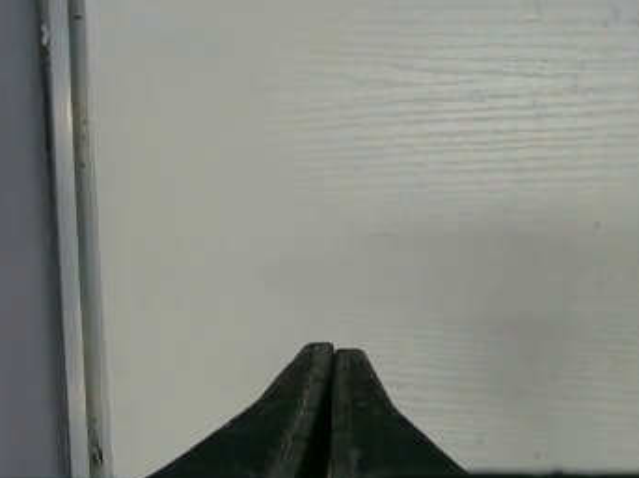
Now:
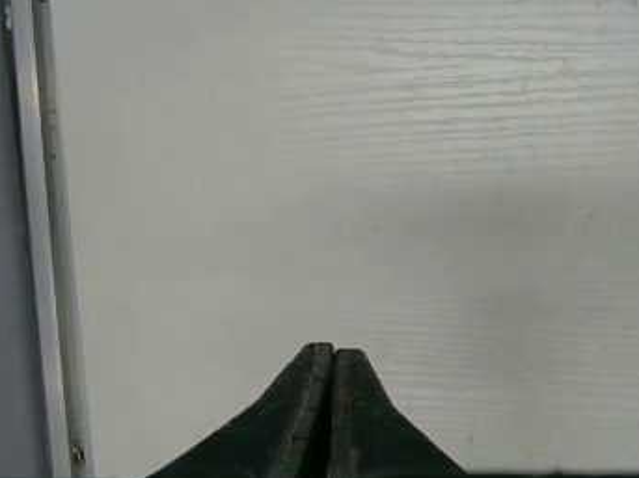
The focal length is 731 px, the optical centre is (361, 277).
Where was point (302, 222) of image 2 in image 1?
[320, 229]
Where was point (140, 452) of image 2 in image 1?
[158, 452]
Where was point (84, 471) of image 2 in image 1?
[102, 472]
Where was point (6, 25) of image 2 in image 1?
[42, 41]
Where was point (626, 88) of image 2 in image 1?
[632, 103]
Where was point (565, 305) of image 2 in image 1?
[572, 312]
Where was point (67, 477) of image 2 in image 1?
[85, 477]
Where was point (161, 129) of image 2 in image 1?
[187, 139]
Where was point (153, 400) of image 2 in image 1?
[172, 401]
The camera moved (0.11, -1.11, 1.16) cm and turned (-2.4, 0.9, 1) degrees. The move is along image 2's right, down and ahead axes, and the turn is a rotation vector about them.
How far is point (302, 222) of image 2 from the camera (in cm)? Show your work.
In image 1: (320, 229)
Lens distortion: small
Corrected for the turn = (320, 229) rotated by (2.4, -0.9, -1) degrees = (307, 199)
Shift in y = 199 - 222 = -23 px
Pixels from centre = 199 - 277 = -78 px
Depth = (focal length * move down - pixels from centre * move ahead) / shift = (731 * (-1.11) - (-78) * 1.16) / (-23) = (-811.41 - (-90.48)) / (-23) = -720.93 / (-23) = 31.3 cm
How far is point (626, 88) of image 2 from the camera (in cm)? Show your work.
In image 1: (632, 103)
Lens distortion: small
Corrected for the turn = (632, 103) rotated by (2.4, -0.9, -1) degrees = (619, 67)
Shift in y = 67 - 88 = -21 px
Pixels from centre = 67 - 277 = -210 px
Depth = (focal length * move down - pixels from centre * move ahead) / shift = (731 * (-1.11) - (-210) * 1.16) / (-21) = (-811.41 - (-243.6)) / (-21) = -567.81 / (-21) = 27.0 cm
